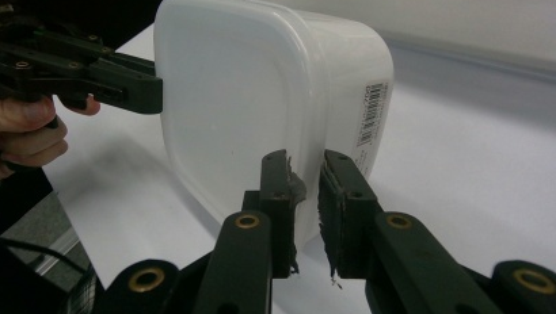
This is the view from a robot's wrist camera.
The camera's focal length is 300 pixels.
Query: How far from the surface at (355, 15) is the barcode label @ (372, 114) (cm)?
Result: Somewhere around 19.5 centimeters.
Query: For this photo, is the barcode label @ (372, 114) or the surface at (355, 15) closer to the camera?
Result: The barcode label @ (372, 114) is nearer.
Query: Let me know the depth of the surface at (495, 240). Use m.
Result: Maybe 0.155 meters.
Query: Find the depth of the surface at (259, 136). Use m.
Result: 0.130 meters, roughly.
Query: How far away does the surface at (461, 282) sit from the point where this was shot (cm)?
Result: I'd estimate 5.0 centimeters.
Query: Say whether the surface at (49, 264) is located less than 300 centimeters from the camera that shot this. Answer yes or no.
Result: Yes.
